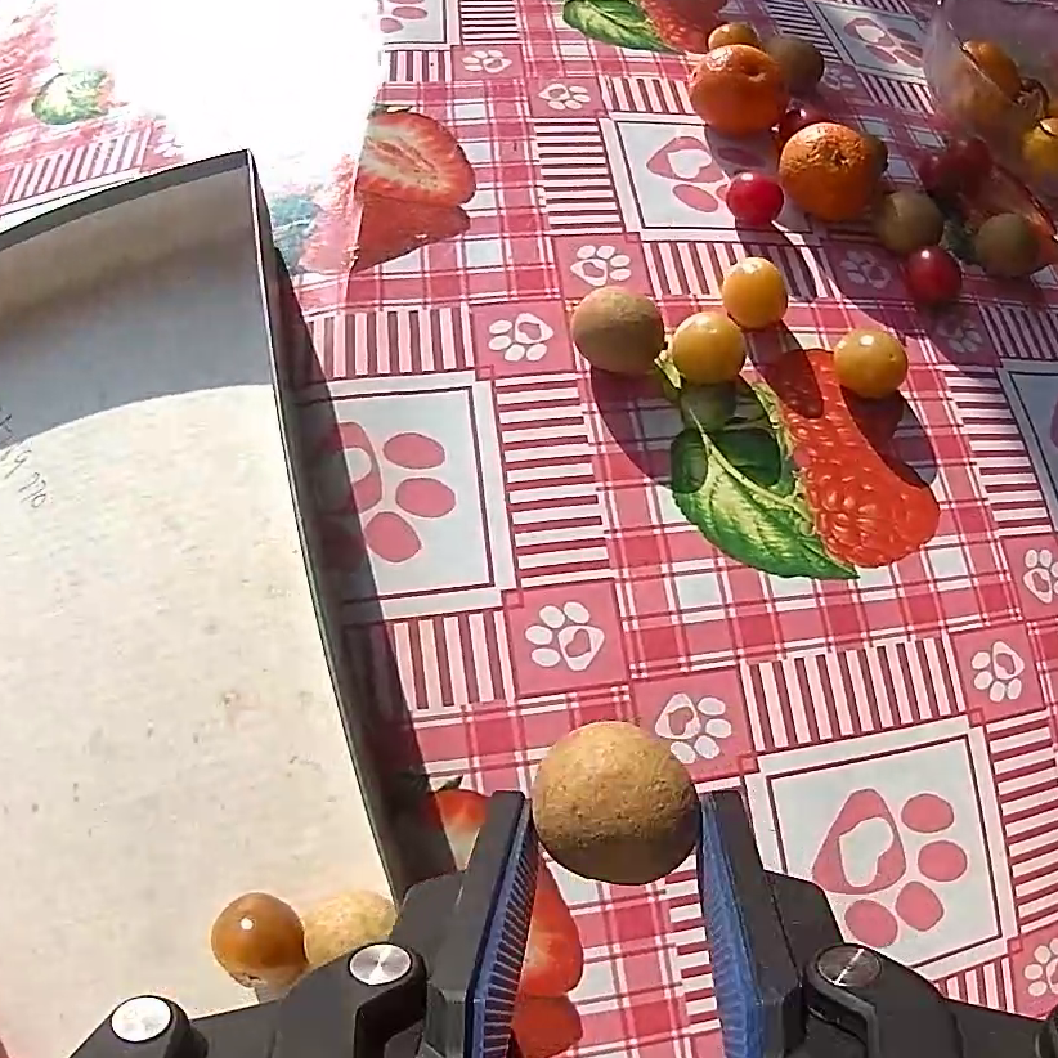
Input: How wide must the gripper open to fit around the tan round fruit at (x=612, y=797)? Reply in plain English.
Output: I'd estimate 0.024 meters.
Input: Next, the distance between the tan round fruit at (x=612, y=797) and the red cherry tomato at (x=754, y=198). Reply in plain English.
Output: Best guess: 0.221 meters.
